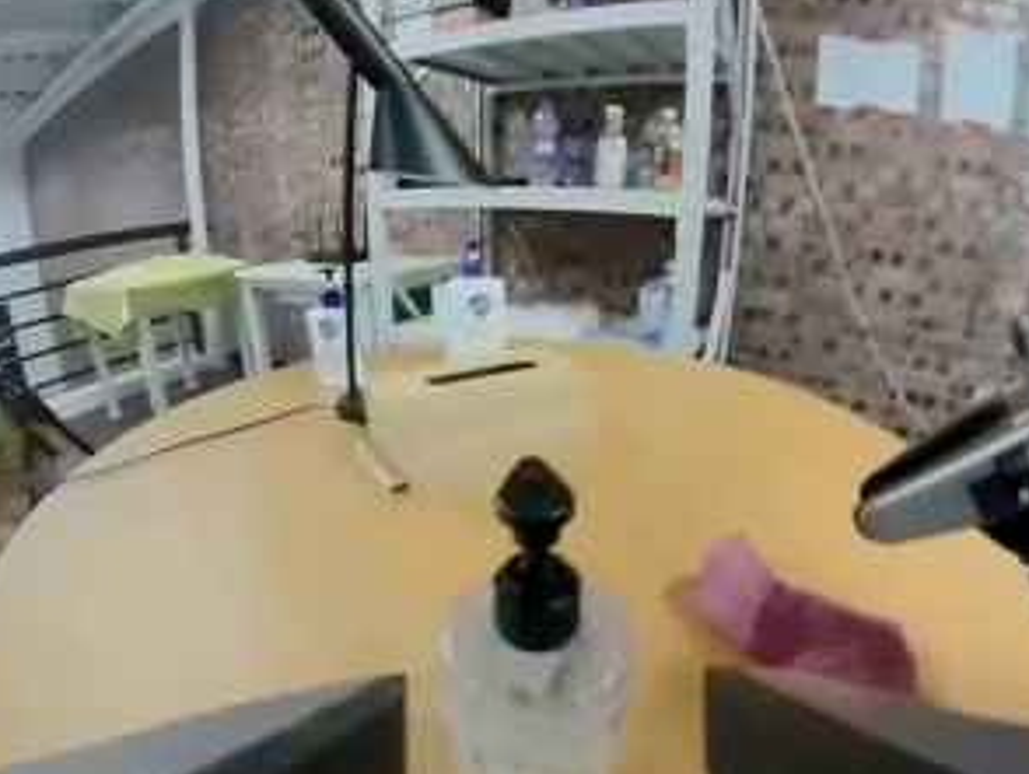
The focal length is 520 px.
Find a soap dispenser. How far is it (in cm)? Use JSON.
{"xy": [537, 705], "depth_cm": 15.3}
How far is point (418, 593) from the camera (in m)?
0.349
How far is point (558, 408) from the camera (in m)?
0.541
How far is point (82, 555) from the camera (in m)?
0.353
